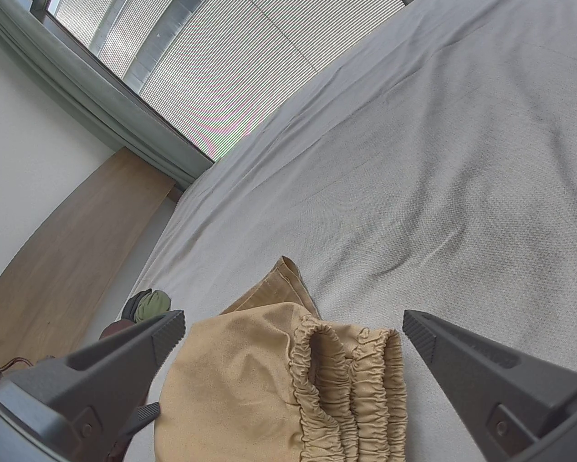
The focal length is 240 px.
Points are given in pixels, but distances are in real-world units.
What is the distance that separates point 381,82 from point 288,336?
444 millimetres

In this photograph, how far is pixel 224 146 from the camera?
127.4 cm

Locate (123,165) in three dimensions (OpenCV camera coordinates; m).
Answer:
(-0.927, -0.337, 1.126)

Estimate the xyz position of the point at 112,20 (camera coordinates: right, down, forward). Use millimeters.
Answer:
(-974, -1086, 772)

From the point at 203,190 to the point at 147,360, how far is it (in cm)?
97.3

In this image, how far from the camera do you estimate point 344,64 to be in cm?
66.2

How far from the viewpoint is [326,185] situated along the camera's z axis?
0.317 meters

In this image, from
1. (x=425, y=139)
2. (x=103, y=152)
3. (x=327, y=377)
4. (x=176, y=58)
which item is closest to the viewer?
(x=327, y=377)

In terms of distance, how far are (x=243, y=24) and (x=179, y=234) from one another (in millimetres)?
979

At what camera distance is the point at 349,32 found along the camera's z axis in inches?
33.37

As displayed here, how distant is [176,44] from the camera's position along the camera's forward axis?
0.894 m

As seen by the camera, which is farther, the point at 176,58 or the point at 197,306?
the point at 176,58

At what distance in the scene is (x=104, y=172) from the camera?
1.027 meters

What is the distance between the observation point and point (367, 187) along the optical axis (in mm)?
253

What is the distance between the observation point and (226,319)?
0.752 feet

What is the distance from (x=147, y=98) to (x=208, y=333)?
138.9 cm

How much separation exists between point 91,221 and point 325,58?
1.345 meters

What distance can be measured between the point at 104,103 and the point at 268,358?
1439 mm

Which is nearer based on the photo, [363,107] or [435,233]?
[435,233]

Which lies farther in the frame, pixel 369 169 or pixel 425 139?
pixel 369 169

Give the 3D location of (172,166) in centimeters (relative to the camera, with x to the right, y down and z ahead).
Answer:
(-67.8, -36.2, 125.9)

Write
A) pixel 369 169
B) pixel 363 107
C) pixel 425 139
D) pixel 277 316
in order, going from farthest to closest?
pixel 363 107
pixel 369 169
pixel 425 139
pixel 277 316

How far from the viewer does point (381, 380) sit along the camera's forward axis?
11.7 centimetres
